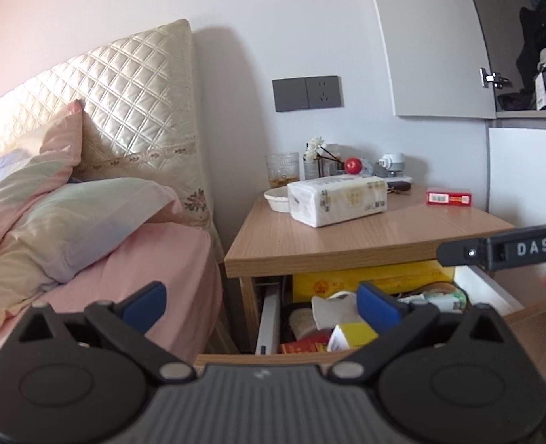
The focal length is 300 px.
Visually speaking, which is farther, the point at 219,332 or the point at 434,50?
the point at 434,50

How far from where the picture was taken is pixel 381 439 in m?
0.039

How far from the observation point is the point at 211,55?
26.05 inches

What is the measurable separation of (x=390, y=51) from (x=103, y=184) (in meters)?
0.722

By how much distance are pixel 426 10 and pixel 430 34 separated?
0.077 metres

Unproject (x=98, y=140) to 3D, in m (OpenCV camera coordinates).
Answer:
(-0.415, -0.194, 0.592)

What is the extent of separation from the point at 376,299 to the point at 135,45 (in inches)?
28.77

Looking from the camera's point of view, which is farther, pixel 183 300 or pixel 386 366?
pixel 183 300

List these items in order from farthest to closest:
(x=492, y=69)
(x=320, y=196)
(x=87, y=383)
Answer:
(x=492, y=69)
(x=320, y=196)
(x=87, y=383)

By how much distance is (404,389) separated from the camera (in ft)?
0.166

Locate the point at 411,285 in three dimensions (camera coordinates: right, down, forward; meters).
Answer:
(0.211, 0.097, 0.405)

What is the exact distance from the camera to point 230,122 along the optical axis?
710 millimetres

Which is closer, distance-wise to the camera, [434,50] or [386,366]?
[386,366]

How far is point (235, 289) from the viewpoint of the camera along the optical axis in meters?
0.826

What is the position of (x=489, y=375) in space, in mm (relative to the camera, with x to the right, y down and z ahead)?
(52, 37, 48)

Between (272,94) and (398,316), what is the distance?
0.689m

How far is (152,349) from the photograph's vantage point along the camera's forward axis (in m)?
0.067

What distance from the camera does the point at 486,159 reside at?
0.696 meters

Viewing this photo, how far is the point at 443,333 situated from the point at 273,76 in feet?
2.358

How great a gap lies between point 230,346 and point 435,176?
67.9 centimetres

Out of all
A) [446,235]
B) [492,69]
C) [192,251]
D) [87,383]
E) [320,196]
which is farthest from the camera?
[492,69]

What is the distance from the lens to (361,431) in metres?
0.042

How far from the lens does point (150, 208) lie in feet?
1.503
